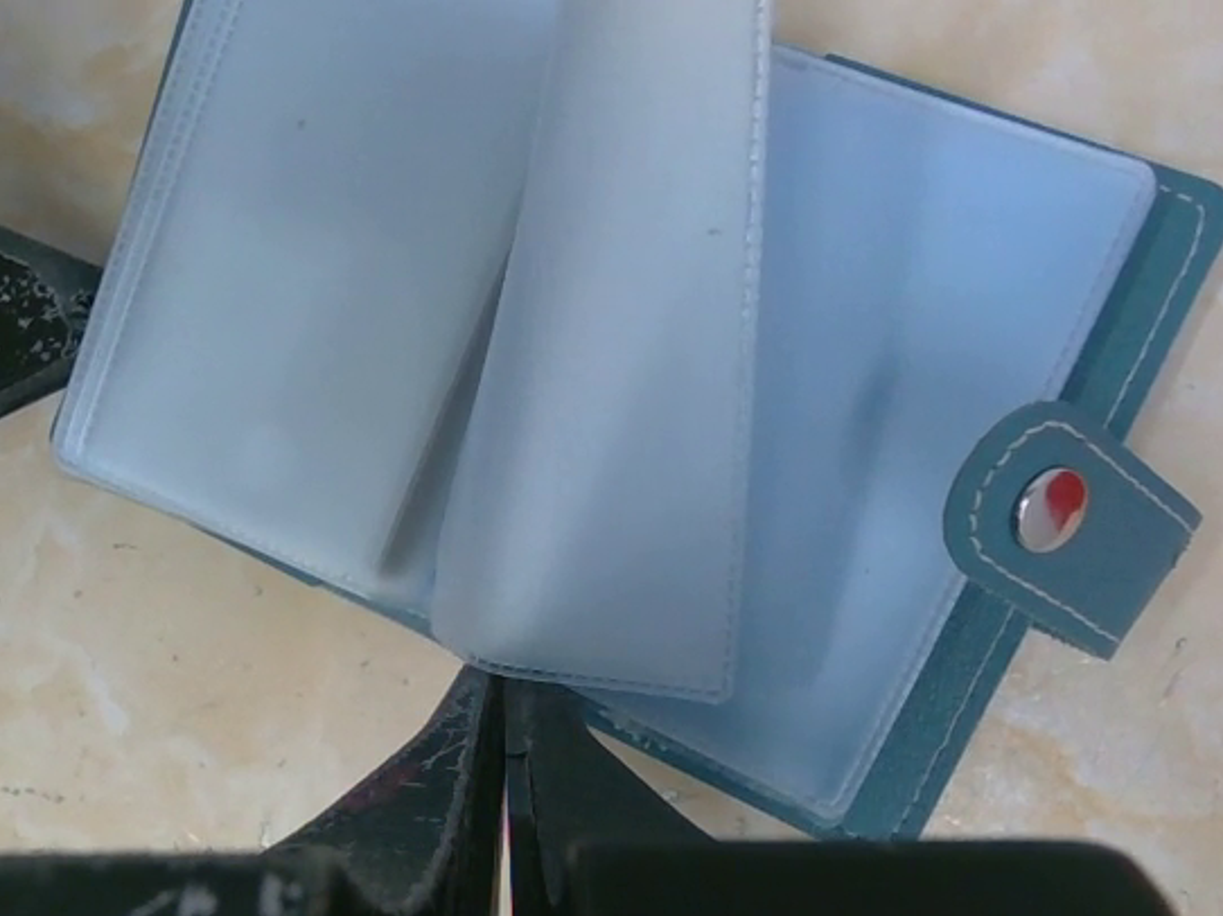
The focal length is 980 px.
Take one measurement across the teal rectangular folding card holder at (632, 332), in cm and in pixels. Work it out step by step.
True span ≈ 14.9 cm
Edge pixels: (152, 132), (1165, 575)
Span in the image = √((1165 - 152)² + (575 - 132)²) = 1106 px
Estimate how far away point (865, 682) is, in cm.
14.1
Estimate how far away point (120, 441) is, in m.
0.148
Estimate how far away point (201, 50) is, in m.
0.140
